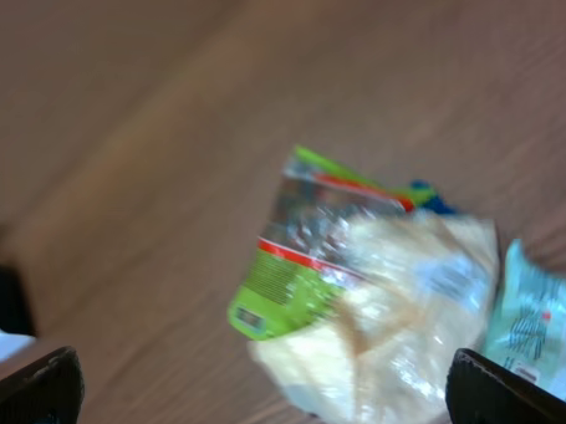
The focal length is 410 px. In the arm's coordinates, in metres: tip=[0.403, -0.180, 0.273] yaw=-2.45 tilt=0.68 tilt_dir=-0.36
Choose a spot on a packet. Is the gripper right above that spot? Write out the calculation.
Packet: pixel (549, 321)
Where the gripper would land: (375, 310)
Gap right in the picture ≈ 0.116 m
Gap up in the picture ≈ -0.006 m
Picture right, in the arm's axes = (cos(yaw), sin(yaw)) = (cos(-2.45), sin(-2.45)) = (-0.770, -0.638)
Picture up, in the arm's axes = (-sin(yaw), cos(yaw)) = (0.638, -0.770)
Move = gap right × picture right + gap up × picture up = 0.116 × (-0.770, -0.638) + (-0.006) × (0.638, -0.770) = (-0.093, -0.069) m
New position = tip + move = (0.403, -0.180) + (-0.093, -0.069) = (0.310, -0.249) m
Distance to move = √((-0.093)² + (-0.069)²) = 0.116 m
Lined up (within 0.02 m)? 0.116 ≥ 0.02, so no
